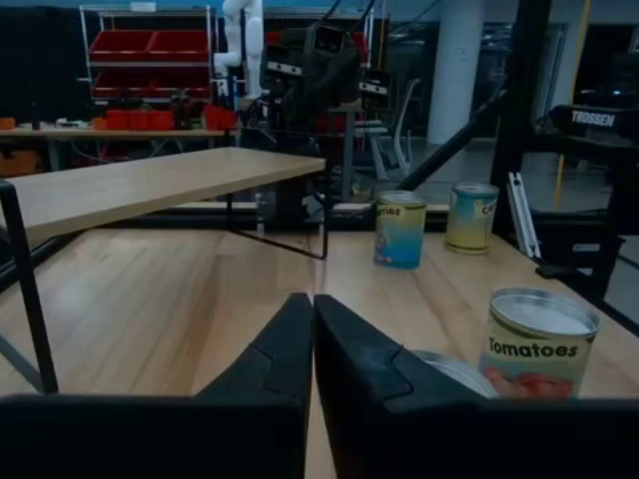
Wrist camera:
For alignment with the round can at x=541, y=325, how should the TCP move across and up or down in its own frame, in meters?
Right by 0.169 m, down by 0.097 m.

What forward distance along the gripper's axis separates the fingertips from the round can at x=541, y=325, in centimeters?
16.1 cm.

